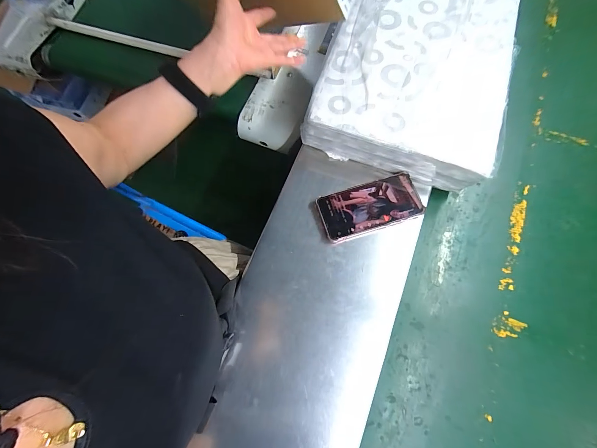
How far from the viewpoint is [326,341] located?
400 millimetres

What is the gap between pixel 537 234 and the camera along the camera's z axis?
472 mm

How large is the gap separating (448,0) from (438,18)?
57 millimetres

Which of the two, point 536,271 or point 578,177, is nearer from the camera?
point 536,271

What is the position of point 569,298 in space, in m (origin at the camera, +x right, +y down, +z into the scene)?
(0.426, 0.117, 0.435)

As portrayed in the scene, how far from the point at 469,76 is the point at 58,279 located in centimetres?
57.9

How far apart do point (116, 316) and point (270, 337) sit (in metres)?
0.26

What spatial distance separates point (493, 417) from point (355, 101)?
0.50m

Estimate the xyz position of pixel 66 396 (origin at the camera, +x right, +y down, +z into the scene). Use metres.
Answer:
(-0.124, 0.092, 0.148)

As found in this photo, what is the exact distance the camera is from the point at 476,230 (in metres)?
0.47

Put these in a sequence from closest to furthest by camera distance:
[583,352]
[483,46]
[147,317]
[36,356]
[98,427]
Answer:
[36,356]
[98,427]
[147,317]
[583,352]
[483,46]

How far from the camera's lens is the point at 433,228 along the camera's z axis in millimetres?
478

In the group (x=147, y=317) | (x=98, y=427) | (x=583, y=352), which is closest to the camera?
(x=98, y=427)

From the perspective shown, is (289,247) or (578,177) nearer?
(289,247)

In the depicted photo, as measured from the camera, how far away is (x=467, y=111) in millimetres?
431

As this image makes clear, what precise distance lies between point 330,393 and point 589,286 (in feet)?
1.45

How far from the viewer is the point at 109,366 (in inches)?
6.60

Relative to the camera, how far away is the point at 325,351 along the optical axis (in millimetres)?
395

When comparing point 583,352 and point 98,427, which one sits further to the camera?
point 583,352

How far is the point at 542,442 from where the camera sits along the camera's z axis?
0.38 m

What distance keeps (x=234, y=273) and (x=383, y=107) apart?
0.35 metres

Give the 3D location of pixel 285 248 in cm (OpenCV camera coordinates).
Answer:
(-2.1, 3.9, 43.7)

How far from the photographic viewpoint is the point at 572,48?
61.4 centimetres
